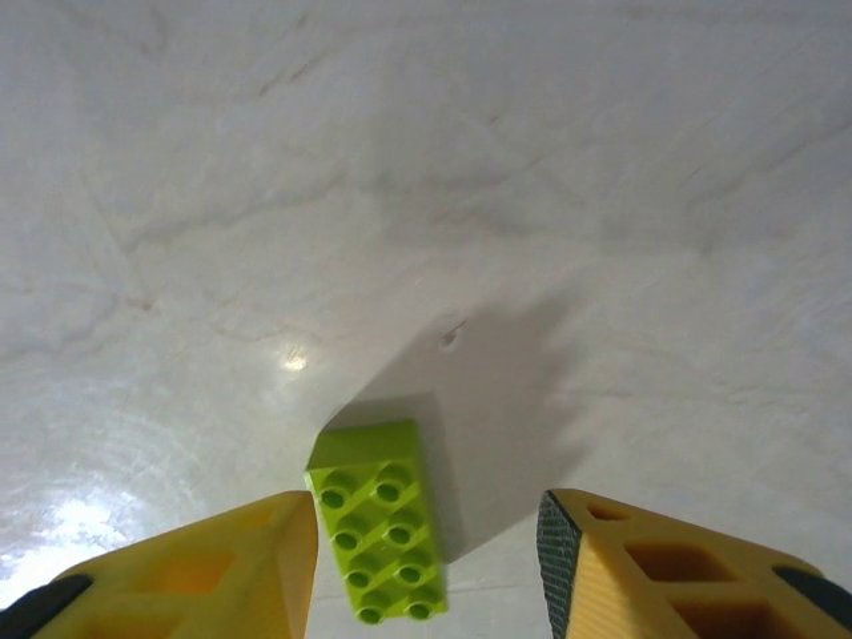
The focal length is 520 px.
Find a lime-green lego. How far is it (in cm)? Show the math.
Location: (365, 475)
Opposite edges: (329, 535), (431, 515)
Apparent size = √((431 − 329)² + (535 − 515)²) = 104 px
True size ≈ 3.0 cm
Depth = focal length × true size / apparent size = 520 × 3.0 / 104 = 15.0 cm
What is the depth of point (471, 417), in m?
0.161
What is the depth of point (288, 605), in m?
0.075
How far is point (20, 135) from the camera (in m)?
0.134
